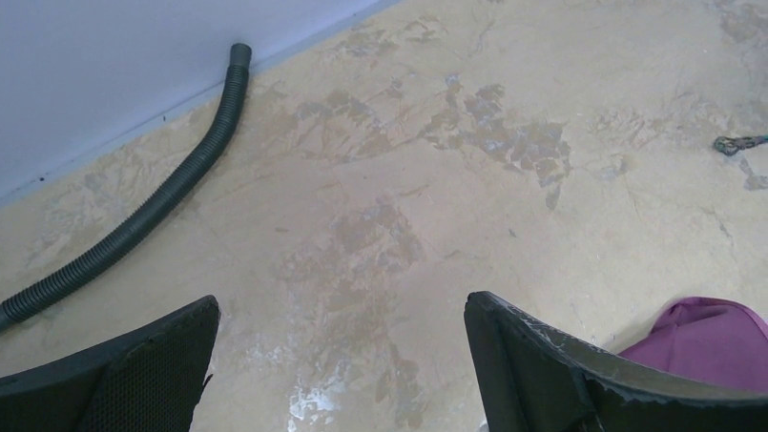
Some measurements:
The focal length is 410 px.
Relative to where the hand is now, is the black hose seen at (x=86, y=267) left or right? left
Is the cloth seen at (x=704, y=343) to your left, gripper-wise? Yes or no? no
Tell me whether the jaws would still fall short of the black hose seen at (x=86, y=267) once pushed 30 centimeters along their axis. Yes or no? no
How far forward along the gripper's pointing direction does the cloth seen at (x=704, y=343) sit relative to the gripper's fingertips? around 8.7 centimeters
